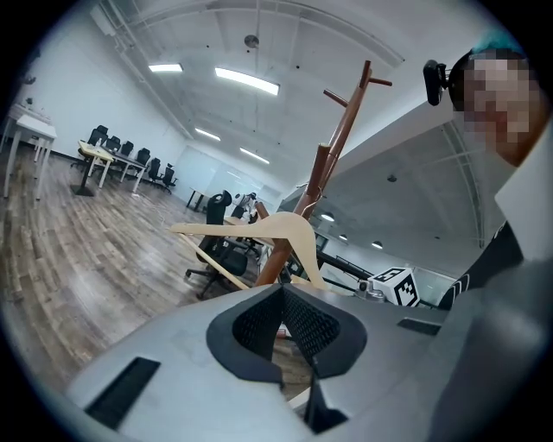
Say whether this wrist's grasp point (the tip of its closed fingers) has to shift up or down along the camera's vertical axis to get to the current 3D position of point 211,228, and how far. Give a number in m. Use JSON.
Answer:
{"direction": "up", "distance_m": 0.039}

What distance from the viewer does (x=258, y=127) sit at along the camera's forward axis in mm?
3792

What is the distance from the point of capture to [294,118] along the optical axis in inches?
110.67

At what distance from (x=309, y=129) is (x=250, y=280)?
3733 mm

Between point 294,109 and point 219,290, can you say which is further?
point 294,109

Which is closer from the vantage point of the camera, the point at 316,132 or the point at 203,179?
the point at 316,132

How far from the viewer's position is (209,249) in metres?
1.23

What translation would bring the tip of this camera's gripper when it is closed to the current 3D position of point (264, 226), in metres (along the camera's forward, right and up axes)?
(0.105, -0.030, 0.043)

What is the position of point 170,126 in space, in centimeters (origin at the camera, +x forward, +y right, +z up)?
(361.5, -425.1, 372.9)

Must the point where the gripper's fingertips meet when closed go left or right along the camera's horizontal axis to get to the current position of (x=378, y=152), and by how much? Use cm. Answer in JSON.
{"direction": "right", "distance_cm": 97.5}

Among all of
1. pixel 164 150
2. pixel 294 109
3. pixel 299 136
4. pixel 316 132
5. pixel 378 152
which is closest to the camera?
pixel 378 152

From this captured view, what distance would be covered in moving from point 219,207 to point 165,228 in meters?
1.65

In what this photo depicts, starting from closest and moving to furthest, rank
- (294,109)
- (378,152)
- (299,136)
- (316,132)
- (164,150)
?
(378,152) < (294,109) < (316,132) < (299,136) < (164,150)

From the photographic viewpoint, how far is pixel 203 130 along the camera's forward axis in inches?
164.60

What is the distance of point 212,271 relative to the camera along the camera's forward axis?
141.2 cm

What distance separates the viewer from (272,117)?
10.215ft

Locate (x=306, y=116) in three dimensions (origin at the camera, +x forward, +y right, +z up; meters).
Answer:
(2.571, 0.668, 2.471)

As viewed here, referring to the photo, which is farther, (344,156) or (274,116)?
(274,116)

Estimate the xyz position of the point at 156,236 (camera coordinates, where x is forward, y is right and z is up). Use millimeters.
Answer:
(1595, -1885, -247)

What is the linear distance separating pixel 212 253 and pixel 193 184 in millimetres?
5129

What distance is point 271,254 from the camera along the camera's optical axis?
0.24 meters

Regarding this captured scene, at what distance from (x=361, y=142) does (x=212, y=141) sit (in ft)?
21.79

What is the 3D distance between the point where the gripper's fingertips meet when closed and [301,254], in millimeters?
96

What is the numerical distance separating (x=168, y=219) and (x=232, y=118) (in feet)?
12.72

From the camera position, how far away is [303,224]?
0.681ft

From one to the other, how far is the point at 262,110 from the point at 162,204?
3877mm

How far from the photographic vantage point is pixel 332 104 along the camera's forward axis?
1950mm
